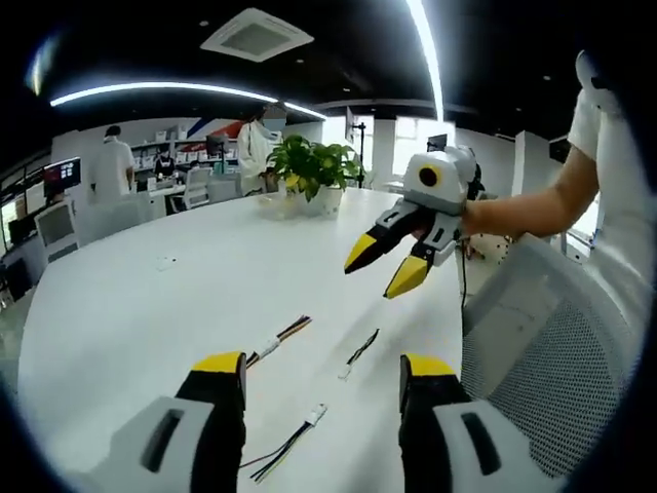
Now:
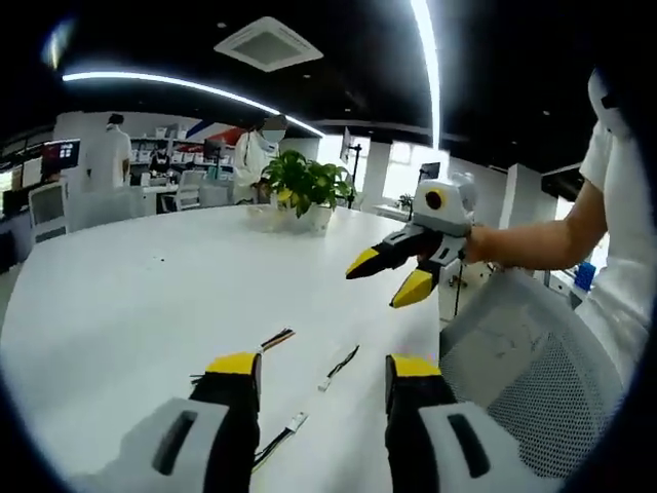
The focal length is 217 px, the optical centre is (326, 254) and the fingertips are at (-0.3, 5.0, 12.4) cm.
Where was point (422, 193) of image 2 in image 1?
[415, 170]
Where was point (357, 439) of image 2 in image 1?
[379, 430]
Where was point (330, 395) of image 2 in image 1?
[350, 384]
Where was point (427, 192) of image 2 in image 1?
[421, 169]
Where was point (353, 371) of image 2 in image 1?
[373, 357]
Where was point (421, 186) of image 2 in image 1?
[414, 163]
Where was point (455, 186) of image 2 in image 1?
[450, 161]
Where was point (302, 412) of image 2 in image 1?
[321, 404]
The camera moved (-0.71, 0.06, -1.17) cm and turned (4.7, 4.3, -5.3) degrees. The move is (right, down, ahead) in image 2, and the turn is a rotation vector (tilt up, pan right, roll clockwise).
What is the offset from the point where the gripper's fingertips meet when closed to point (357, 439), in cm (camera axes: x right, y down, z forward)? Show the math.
In image 1: (379, 430)
Lens distortion: too large to triangulate
Depth ~ 14.7 cm
Right of the camera ~ 2.9 cm
Down from the camera ~ 17.3 cm
From the fingertips = (right, down, depth) - fingertips = (2.9, 17.3, 14.7) - (-0.3, 5.0, 12.4) = (3.2, 12.3, 2.3) cm
Between the fingers? no
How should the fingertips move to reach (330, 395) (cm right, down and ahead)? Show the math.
In image 1: (350, 384)
Lens distortion: too large to triangulate
Depth ~ 19.7 cm
Right of the camera ~ 0.4 cm
Down from the camera ~ 15.1 cm
From the fingertips = (right, down, depth) - fingertips = (0.4, 15.1, 19.7) - (-0.3, 5.0, 12.4) = (0.7, 10.1, 7.3) cm
Between the fingers? no
